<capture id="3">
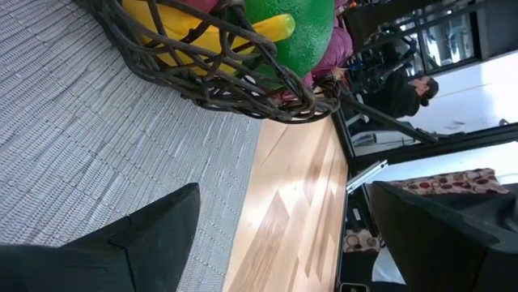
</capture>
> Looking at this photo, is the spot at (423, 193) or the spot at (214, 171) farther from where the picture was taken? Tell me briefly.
The spot at (423, 193) sits farther back.
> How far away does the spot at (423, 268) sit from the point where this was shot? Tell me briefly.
I'd estimate 7.6 centimetres.
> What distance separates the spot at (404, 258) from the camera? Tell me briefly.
Its depth is about 8.3 centimetres.
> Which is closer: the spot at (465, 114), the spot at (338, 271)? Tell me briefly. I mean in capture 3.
The spot at (338, 271) is in front.
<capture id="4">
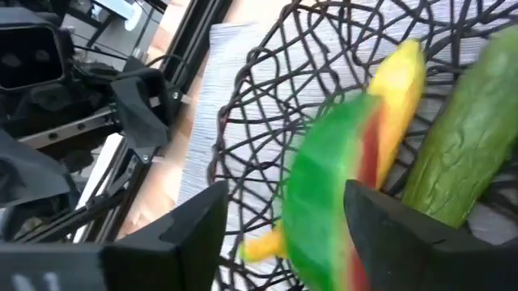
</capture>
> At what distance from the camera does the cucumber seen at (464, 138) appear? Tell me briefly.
Looks like 14.4 centimetres.
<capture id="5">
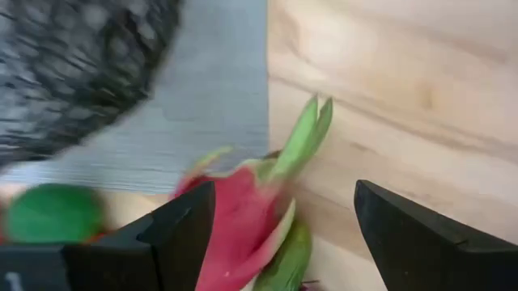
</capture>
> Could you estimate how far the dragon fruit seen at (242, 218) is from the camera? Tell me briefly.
17.6 centimetres from the camera.
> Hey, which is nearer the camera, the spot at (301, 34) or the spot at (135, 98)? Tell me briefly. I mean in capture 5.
The spot at (301, 34) is in front.
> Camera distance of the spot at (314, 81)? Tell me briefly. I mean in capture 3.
It's roughly 23.0 centimetres from the lens.
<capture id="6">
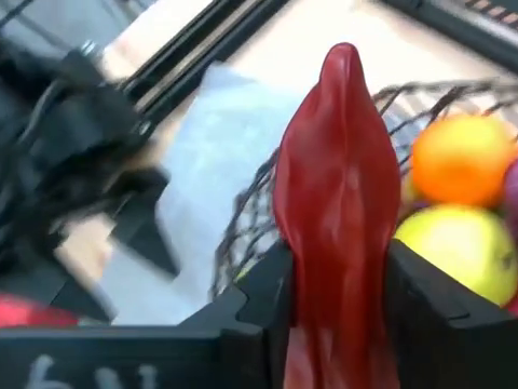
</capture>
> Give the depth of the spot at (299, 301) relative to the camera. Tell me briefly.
Roughly 9.7 centimetres.
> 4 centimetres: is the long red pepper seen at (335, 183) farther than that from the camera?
yes
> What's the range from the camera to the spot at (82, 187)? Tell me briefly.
The camera is 26.6 centimetres from the spot at (82, 187).
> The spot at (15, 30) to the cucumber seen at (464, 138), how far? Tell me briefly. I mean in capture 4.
Looks like 28.9 centimetres.
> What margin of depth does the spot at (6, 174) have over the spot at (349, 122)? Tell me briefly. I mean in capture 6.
by 15.1 centimetres
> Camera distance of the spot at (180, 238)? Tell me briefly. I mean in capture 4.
Its depth is about 6.1 centimetres.
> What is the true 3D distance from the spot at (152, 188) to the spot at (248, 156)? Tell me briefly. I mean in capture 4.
The distance is about 20.1 centimetres.
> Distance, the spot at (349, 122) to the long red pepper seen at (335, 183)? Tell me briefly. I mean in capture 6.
approx 1.7 centimetres
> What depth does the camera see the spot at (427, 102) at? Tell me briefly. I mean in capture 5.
18.8 centimetres or so.
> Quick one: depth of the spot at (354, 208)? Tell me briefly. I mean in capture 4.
9.3 centimetres.
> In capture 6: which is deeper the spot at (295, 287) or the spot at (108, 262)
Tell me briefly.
The spot at (108, 262) is more distant.
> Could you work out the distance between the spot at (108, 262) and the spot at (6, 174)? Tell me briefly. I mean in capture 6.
Close to 18.9 centimetres.
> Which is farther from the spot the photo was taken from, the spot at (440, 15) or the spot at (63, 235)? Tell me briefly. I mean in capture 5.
Farther: the spot at (63, 235)
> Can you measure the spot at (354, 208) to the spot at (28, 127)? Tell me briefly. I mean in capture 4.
It's about 22.3 centimetres.
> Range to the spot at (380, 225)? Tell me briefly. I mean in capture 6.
That's 9.3 centimetres.
